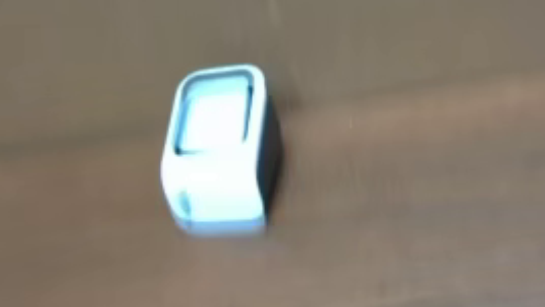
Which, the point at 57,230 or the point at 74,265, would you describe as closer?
the point at 74,265

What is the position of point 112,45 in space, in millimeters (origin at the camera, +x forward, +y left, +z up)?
(698, 168, 113)

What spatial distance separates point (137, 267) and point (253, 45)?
0.811ft

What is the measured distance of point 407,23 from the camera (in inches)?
24.53

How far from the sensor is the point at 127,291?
0.565m

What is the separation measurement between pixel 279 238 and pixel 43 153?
14.32 inches

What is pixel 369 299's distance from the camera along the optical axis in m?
0.481

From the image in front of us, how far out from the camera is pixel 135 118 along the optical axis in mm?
756

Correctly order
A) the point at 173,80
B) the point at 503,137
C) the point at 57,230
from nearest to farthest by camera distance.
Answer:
the point at 503,137 < the point at 57,230 < the point at 173,80

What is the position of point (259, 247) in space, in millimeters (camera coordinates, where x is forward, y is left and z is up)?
(558, 11, -79)

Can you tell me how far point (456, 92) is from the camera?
2.079ft

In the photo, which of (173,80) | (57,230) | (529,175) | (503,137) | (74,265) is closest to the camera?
(529,175)

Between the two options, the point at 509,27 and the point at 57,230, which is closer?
the point at 509,27

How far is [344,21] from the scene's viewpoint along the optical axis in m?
0.635

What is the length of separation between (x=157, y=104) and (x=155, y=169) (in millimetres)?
86

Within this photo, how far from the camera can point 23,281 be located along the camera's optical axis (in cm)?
61.7

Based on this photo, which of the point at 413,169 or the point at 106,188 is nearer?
the point at 413,169

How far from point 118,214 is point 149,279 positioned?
10.7 cm

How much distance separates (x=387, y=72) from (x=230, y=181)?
0.209 metres

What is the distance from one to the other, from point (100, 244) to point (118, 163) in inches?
4.74

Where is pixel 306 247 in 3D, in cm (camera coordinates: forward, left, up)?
(54.2, -2.8, -7.7)

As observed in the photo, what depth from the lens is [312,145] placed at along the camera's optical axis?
640mm

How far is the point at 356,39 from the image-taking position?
0.643 meters
